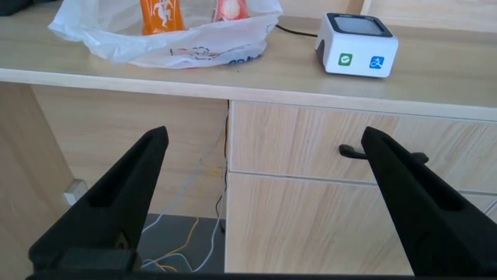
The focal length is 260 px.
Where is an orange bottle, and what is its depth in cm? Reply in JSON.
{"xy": [161, 14], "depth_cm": 36.9}
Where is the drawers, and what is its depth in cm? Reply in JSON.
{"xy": [339, 159], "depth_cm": 39.0}
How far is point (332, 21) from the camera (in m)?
0.378
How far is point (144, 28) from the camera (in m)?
0.385
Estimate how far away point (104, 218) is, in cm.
7.6
